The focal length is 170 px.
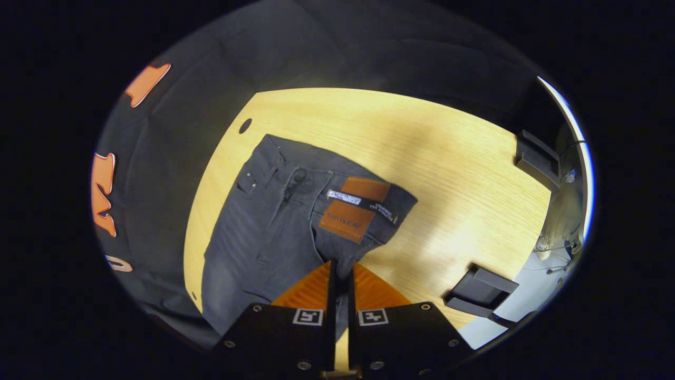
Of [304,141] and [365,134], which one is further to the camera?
[304,141]

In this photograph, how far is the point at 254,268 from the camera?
0.740 ft

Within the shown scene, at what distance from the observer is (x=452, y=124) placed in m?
0.167

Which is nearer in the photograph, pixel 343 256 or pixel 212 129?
pixel 343 256

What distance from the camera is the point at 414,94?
66.3cm

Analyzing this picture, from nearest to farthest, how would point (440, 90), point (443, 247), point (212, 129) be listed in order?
point (443, 247)
point (212, 129)
point (440, 90)

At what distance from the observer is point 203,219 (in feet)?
1.296

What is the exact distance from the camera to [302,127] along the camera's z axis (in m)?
0.282

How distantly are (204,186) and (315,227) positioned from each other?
502 millimetres

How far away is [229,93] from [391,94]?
52.7 centimetres

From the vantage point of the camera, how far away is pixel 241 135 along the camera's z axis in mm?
393

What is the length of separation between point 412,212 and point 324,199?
0.101 m

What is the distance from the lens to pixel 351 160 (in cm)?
21.2

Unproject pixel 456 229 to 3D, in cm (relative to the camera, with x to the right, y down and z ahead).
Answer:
(12.0, 4.0, 13.9)

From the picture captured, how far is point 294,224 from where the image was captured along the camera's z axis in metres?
0.211

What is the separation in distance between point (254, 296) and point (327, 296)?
0.221 meters

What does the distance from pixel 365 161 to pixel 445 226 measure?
128 millimetres

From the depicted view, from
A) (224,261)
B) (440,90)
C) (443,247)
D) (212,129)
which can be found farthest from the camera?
(440,90)

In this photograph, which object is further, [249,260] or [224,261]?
[224,261]

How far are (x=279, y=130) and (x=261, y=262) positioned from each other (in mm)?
282

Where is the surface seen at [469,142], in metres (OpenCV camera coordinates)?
(0.160, -0.072, 0.152)

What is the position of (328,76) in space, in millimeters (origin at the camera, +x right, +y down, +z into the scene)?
(-45, -564, 552)

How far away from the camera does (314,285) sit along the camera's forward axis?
10.2cm
